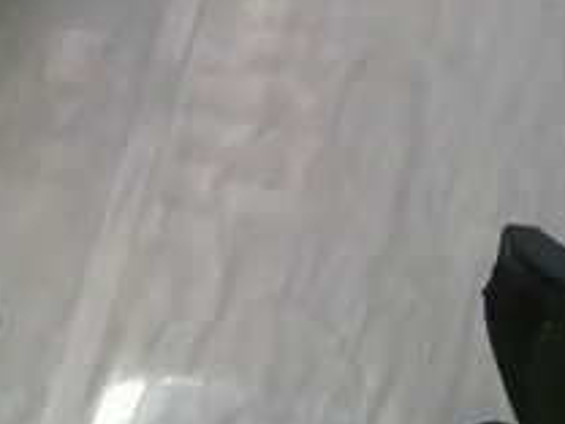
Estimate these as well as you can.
- the spot at (x=327, y=169) distance to camera: 0.250 meters
- depth reading for the spot at (x=131, y=324): 0.232 meters
- the spot at (x=188, y=237) depth: 0.241 meters
- the spot at (x=180, y=123) camera distance: 0.254 meters
- the spot at (x=226, y=278) depth from viewpoint: 0.237 meters
- distance the spot at (x=533, y=284) to the spot at (x=180, y=123): 0.168 meters
- lens-to-spot at (x=139, y=400) distance: 0.225 meters
